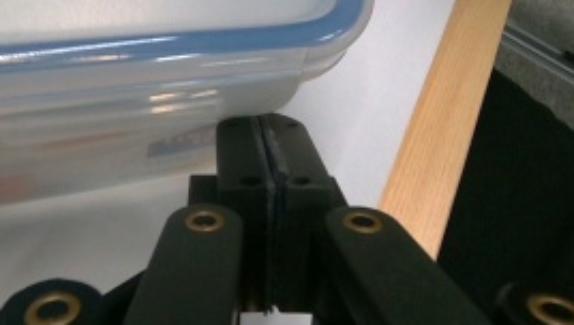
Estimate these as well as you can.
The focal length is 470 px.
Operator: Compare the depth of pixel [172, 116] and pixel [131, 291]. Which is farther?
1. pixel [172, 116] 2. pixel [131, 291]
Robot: 1
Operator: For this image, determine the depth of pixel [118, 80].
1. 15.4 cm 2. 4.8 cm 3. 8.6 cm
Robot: 3
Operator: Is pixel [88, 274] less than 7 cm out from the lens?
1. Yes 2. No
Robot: 2
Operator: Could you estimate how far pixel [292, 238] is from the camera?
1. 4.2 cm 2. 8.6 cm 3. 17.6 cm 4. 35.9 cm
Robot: 2
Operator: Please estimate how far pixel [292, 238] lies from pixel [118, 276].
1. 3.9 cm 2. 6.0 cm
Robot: 2
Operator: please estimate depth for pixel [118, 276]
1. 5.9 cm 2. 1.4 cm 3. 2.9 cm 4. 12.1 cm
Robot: 4
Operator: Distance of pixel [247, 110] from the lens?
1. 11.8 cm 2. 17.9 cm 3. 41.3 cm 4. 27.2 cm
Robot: 1
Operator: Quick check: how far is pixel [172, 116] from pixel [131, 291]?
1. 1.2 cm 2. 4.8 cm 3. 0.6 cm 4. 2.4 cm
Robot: 2
